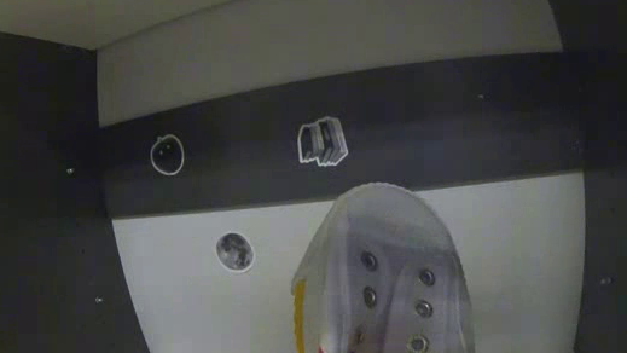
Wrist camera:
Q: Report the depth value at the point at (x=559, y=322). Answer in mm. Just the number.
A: 288
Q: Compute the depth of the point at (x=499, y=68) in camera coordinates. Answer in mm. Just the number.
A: 291
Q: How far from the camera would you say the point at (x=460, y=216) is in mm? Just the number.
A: 308
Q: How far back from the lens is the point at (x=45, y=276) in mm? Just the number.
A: 295
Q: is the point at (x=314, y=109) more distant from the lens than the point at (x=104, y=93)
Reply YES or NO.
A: NO.
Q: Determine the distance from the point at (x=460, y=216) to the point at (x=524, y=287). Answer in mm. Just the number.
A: 99
